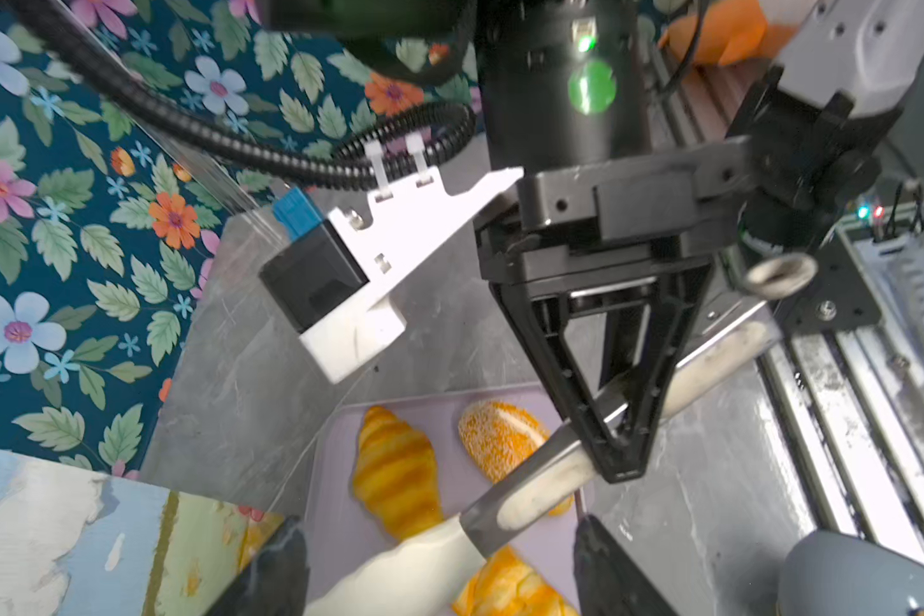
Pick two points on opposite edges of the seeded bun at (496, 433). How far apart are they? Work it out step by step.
Physical span ≈ 5.7 cm
Edge pixels: (470, 456), (523, 410)
Apparent span = sqrt((523 - 470)^2 + (456 - 410)^2) = 70 px
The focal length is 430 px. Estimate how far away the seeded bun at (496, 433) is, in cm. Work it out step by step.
Depth = focal length * physical span / apparent span = 430 * 5.7 / 70 = 35.0 cm
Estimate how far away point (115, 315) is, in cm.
59.2
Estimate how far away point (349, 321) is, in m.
0.14
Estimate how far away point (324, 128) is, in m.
0.70
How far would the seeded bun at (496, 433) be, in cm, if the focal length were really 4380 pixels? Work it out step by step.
Depth = focal length * physical span / apparent span = 4380 * 5.7 / 70 = 356.7 cm
